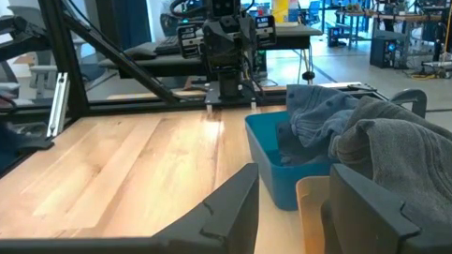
**Question:** If the hand keeps moving straight where it points, how far until the fingertips are level with the blue bin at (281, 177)?
A: 21.6cm B: 40.9cm C: 77.2cm
**Answer:** A

**Question:** Determine the vertical component, in the gripper camera image, of the blue bin's offset from the gripper's pointing line.
A: 12.8cm up B: 12.8cm down
**Answer:** B

